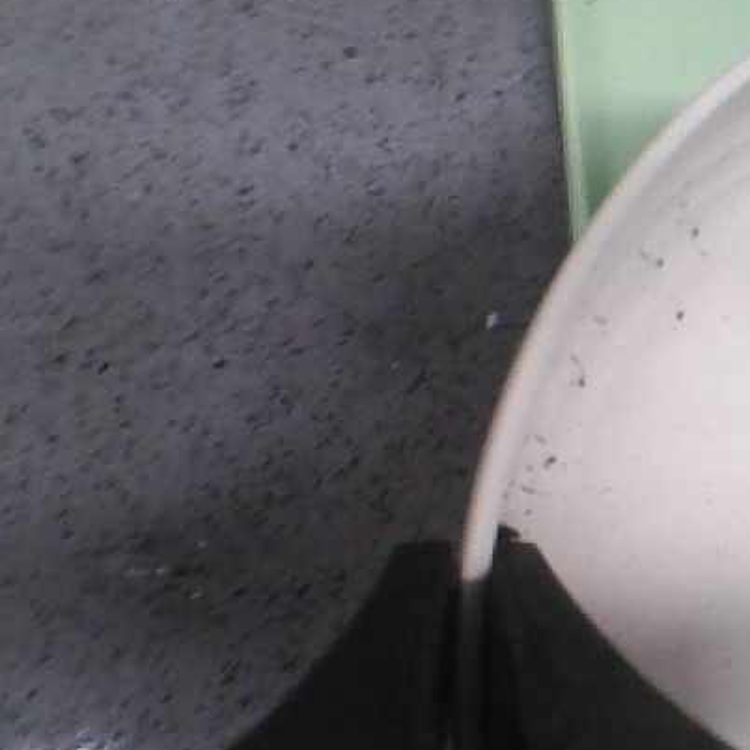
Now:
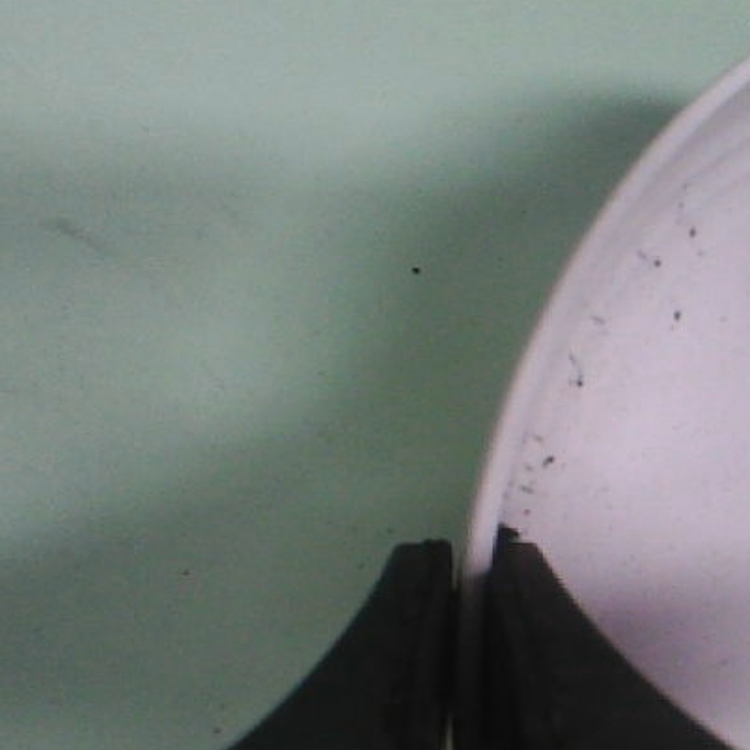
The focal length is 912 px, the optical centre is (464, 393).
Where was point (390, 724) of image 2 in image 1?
on the gripper
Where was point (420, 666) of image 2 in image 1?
on the gripper
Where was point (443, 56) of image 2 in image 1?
out of view
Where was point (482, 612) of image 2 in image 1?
on the gripper
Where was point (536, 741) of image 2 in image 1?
on the gripper
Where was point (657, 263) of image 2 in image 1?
moved
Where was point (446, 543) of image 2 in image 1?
on the gripper
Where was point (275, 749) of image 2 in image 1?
on the gripper
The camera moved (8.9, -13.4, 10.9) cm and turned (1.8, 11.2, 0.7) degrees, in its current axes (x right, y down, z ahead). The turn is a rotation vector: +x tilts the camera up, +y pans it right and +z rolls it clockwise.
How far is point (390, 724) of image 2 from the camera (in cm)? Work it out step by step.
Match in image 1: it moves with the camera, so can't triangulate
Estimated depth ≈ 7.5 cm
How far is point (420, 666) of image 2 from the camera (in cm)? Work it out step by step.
Match in image 1: it moves with the camera, so can't triangulate
Estimated depth ≈ 8.8 cm
